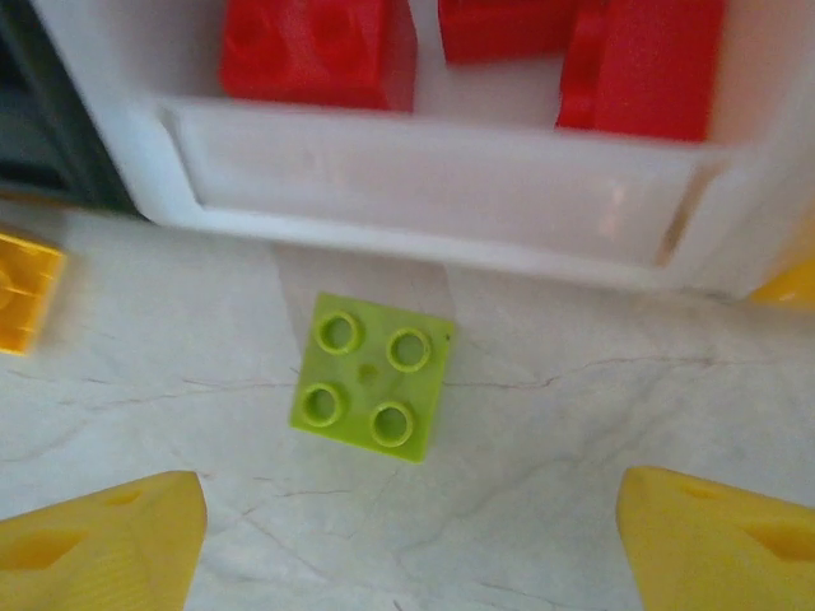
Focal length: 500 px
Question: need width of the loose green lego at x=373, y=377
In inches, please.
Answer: 1.2 inches

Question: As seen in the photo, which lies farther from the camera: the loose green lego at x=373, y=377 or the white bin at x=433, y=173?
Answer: The loose green lego

